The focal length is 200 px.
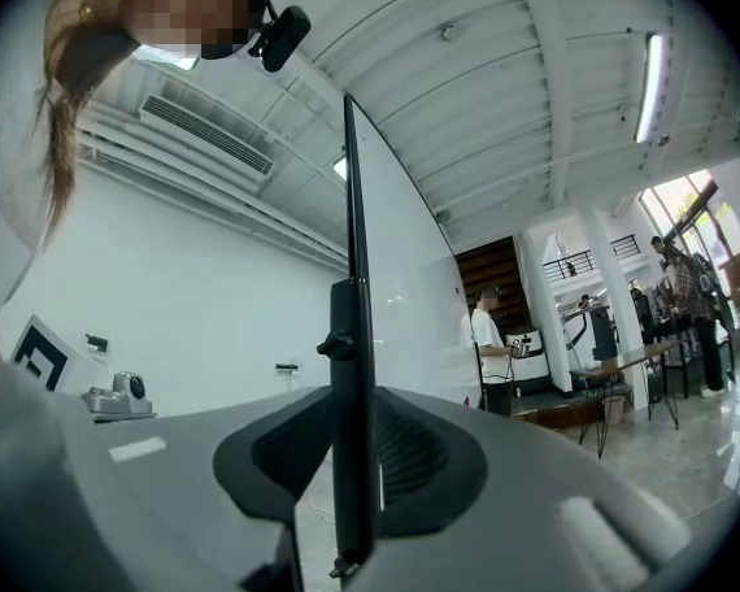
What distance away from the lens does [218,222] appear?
159.3 centimetres

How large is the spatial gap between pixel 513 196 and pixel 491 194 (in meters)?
0.372

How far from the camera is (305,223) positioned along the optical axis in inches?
88.69

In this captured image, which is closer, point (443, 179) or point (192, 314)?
point (192, 314)

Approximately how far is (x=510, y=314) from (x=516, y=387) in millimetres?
1364

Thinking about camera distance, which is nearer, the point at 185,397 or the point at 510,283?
the point at 185,397

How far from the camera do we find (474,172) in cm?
169.6

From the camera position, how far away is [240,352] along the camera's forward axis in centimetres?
149.8

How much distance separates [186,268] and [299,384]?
1.554 meters

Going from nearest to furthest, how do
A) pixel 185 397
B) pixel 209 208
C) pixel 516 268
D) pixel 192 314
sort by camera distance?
pixel 185 397 < pixel 192 314 < pixel 209 208 < pixel 516 268

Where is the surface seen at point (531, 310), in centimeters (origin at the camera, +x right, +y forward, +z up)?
(283.8, 293.4, -26.2)

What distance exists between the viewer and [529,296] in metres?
2.865

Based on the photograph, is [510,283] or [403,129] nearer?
[403,129]

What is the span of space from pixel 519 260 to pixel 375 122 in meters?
2.948

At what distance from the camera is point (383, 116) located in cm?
117.9

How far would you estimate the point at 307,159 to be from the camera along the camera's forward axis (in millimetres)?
1291

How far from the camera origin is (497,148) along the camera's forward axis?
1.418 meters

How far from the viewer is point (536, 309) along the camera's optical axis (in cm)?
261.4

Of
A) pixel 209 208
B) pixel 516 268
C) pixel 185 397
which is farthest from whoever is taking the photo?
pixel 516 268

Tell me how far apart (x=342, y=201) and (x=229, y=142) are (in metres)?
1.227

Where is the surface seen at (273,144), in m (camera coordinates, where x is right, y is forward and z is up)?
(-0.782, 1.268, 1.264)

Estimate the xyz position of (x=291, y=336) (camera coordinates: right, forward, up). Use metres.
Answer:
(-0.826, 1.947, -0.435)

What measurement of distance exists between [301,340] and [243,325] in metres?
0.650
